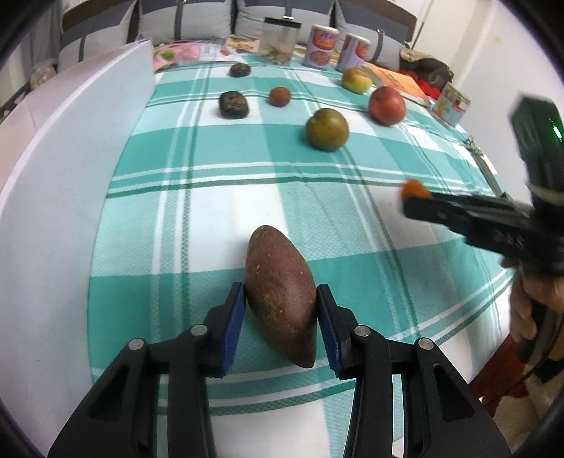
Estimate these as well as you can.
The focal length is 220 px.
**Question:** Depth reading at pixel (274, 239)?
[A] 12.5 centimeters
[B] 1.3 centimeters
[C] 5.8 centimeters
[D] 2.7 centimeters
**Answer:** A

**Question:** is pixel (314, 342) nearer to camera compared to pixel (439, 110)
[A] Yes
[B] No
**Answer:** A

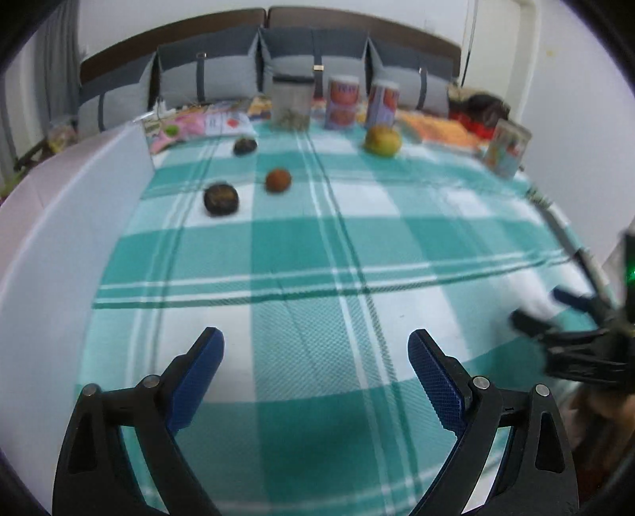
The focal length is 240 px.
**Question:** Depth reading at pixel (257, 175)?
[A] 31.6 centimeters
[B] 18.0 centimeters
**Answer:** A

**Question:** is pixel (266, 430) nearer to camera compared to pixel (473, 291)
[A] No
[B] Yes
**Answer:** B

